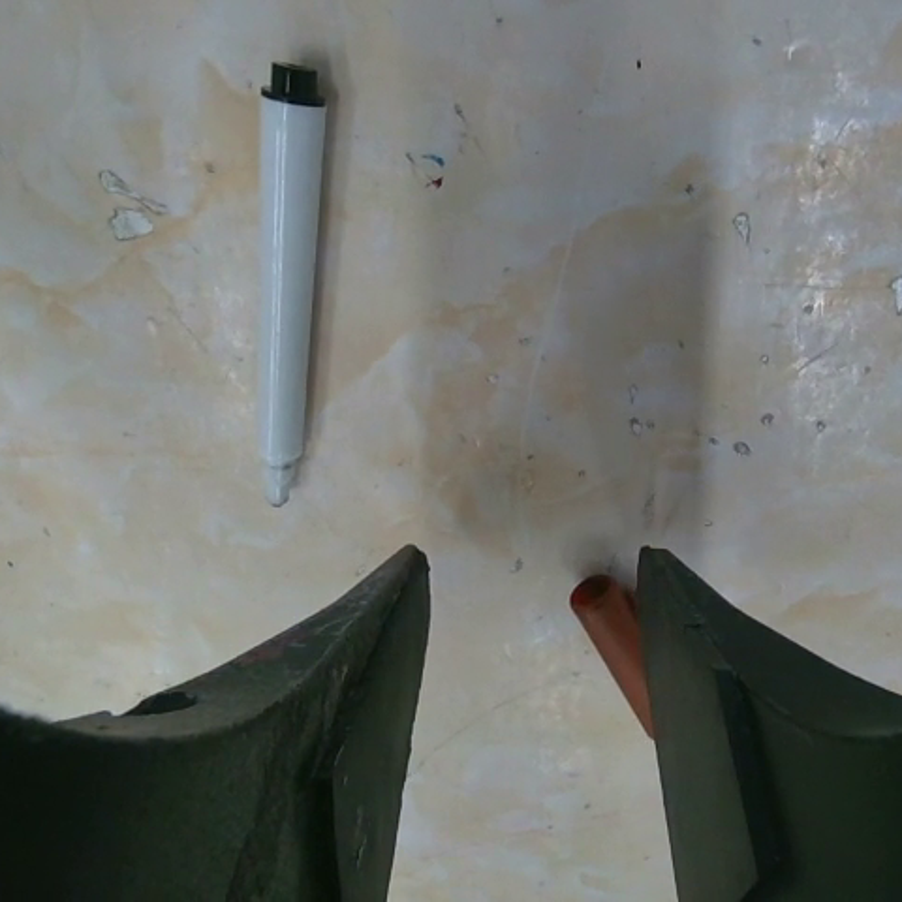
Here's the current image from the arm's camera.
Q: Is the gripper more to the left than the white pen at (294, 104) is? Answer in JSON.
A: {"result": false}
Q: Along the tool's pointing axis, how far past the tip is the white pen in centimetres? A rough figure will do. Answer in JSON.
A: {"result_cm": 4}
